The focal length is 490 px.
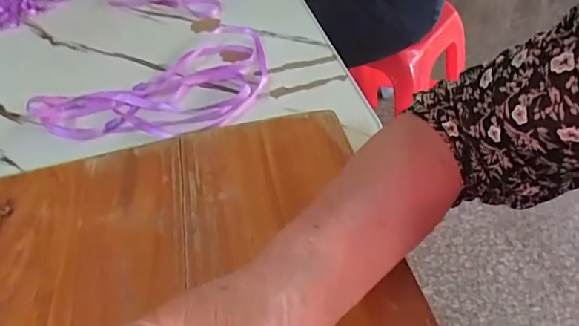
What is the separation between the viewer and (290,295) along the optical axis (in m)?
0.20

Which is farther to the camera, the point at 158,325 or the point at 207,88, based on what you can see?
the point at 207,88

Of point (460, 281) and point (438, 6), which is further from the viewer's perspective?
point (460, 281)

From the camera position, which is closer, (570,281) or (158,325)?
(158,325)

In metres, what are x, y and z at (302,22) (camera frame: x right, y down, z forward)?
(0.021, -0.220, 0.761)

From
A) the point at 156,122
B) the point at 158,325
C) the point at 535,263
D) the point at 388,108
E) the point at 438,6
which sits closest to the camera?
the point at 158,325

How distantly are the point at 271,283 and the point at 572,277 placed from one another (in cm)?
116.2

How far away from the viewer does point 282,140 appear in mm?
432

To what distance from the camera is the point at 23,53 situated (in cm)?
69.9

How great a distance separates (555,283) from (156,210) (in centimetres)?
106.1

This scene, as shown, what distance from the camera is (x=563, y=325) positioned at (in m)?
1.04

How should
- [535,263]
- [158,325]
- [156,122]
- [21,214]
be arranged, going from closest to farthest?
1. [158,325]
2. [21,214]
3. [156,122]
4. [535,263]

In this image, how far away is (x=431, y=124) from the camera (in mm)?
326

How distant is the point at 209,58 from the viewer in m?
0.64

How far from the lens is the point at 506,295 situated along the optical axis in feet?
3.66

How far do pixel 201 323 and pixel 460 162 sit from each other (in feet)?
0.69

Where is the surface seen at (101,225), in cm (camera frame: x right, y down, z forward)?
(-14.1, 4.7, 38.1)

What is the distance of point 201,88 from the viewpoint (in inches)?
23.04

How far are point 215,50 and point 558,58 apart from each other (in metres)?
0.46

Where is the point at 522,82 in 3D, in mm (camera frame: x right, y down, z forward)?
(138, -47, 281)

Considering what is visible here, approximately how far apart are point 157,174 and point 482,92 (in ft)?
0.85

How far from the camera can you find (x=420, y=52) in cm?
112.8

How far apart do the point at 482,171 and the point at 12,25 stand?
0.75m
